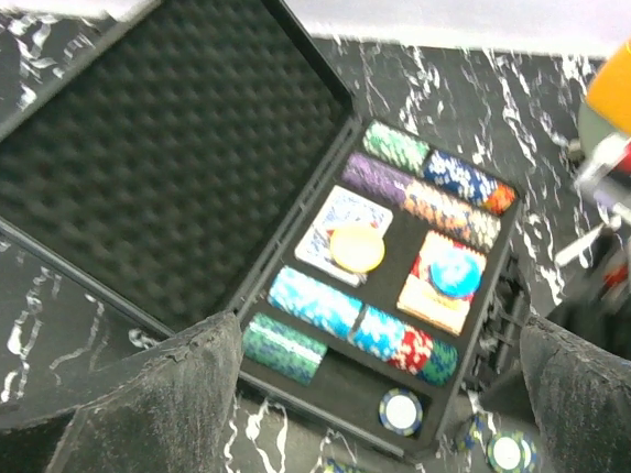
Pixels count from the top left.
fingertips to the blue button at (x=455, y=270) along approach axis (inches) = 8
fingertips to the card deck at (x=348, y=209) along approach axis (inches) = 11
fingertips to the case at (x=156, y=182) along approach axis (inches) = 9
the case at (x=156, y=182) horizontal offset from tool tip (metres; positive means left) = 0.19
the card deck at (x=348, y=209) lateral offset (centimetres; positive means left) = 4
